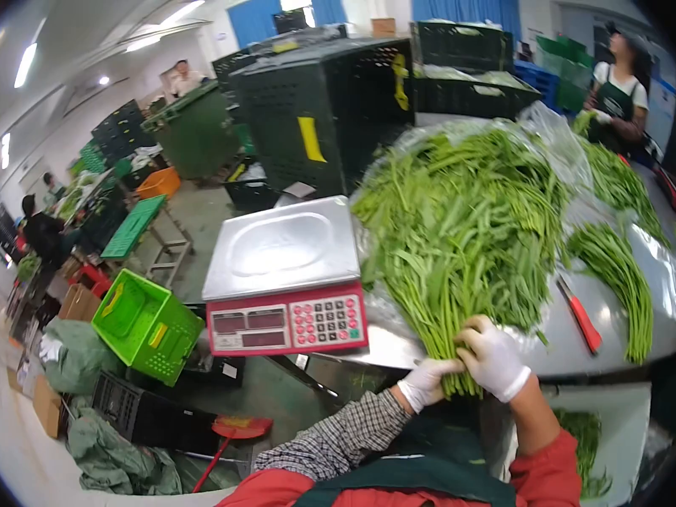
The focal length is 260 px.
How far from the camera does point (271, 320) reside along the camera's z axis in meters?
0.43

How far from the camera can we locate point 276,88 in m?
0.48

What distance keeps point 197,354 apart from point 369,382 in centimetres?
97.2

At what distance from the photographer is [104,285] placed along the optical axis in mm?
1877

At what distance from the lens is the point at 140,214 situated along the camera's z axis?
1417mm

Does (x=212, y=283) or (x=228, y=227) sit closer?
(x=212, y=283)

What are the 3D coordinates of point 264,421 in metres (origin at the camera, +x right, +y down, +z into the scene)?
(-0.357, 0.835, 1.050)

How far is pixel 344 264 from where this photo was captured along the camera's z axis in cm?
43.1

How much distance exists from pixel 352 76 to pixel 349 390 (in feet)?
4.65

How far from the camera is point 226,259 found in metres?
0.48

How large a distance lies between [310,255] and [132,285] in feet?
4.66

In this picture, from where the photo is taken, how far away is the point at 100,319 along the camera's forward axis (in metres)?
1.00

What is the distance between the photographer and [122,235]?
4.359 feet

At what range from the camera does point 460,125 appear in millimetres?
659

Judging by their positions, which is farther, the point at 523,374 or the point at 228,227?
the point at 228,227

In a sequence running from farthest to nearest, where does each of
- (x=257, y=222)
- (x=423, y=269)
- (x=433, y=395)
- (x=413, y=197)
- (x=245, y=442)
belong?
(x=245, y=442), (x=413, y=197), (x=257, y=222), (x=423, y=269), (x=433, y=395)

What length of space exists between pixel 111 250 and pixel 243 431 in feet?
4.79

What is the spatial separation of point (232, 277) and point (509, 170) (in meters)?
0.69

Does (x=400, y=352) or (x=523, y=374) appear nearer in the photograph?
(x=523, y=374)

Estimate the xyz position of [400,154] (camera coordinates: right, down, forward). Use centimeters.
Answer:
(18.3, -29.0, 70.4)

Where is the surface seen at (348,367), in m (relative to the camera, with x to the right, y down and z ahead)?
(0.058, 0.588, 1.243)

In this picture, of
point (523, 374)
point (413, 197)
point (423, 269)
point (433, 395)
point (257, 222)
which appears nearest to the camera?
point (523, 374)

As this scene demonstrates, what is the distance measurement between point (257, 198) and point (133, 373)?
147.6 centimetres
